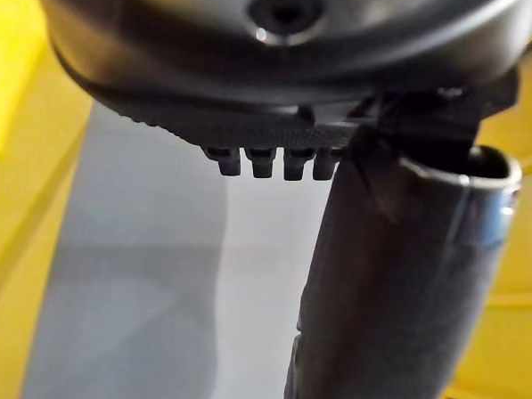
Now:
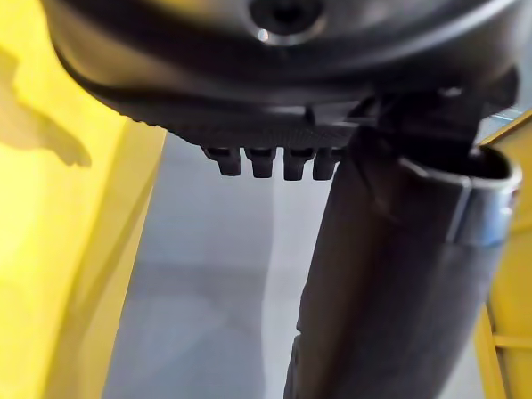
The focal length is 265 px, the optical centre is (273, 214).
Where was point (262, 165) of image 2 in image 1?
on the gripper
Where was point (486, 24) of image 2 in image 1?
on the gripper
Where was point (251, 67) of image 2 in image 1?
on the gripper
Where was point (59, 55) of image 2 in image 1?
on the gripper
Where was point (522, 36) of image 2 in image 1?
on the gripper
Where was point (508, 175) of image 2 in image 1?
on the gripper
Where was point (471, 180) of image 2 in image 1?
on the gripper
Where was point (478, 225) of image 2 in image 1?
on the gripper
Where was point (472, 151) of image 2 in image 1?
on the gripper
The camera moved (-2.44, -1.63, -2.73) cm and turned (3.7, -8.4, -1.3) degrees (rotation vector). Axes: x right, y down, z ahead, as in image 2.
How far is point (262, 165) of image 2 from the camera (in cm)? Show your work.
Match in image 1: it moves with the camera, so can't triangulate
Estimated depth ≈ 15.6 cm
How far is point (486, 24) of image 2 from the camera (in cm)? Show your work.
Match in image 1: it moves with the camera, so can't triangulate
Estimated depth ≈ 3.9 cm
